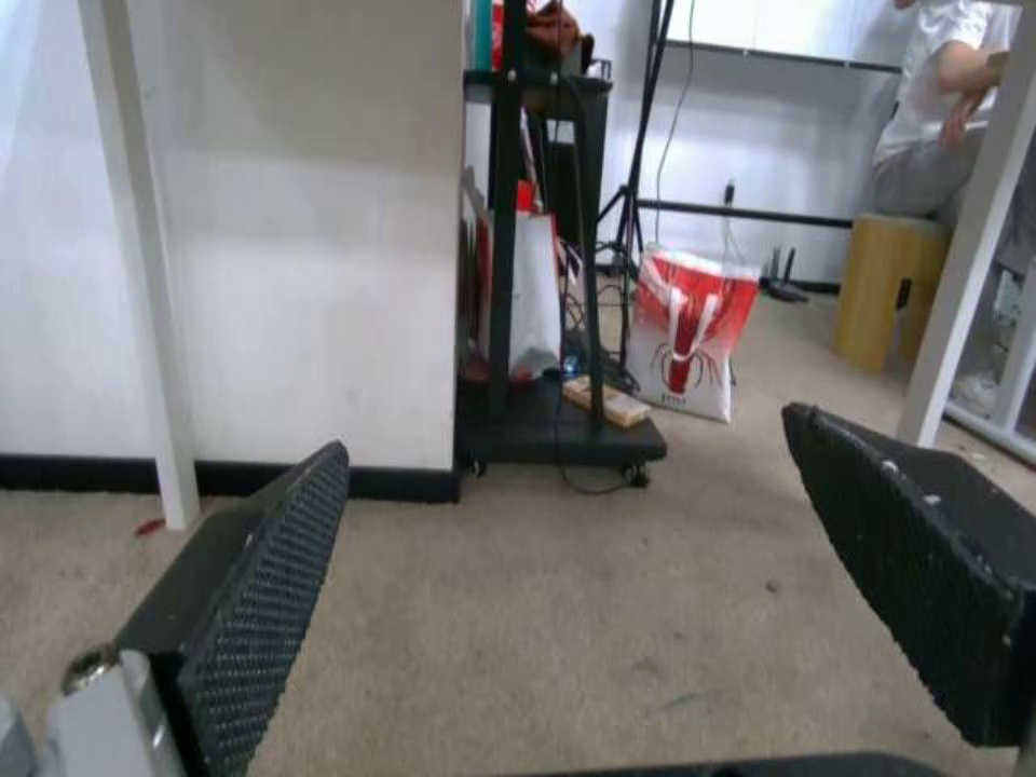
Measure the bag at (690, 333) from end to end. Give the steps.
Physical size ≈ 25.4 cm
Opposite edges: (634, 322), (736, 343)
Apparent size = sqrt((736 - 634)^2 + (343 - 322)^2) = 104 px
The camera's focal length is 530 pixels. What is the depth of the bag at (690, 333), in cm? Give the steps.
Depth = focal length * physical size / apparent size = 530 * 25.4 / 104 = 129.4 cm
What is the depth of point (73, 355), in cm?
82.6
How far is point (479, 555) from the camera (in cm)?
83.4
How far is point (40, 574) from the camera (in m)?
0.721
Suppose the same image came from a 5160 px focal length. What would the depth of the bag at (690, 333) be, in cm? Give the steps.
Depth = focal length * physical size / apparent size = 5160 * 25.4 / 104 = 1260.2 cm
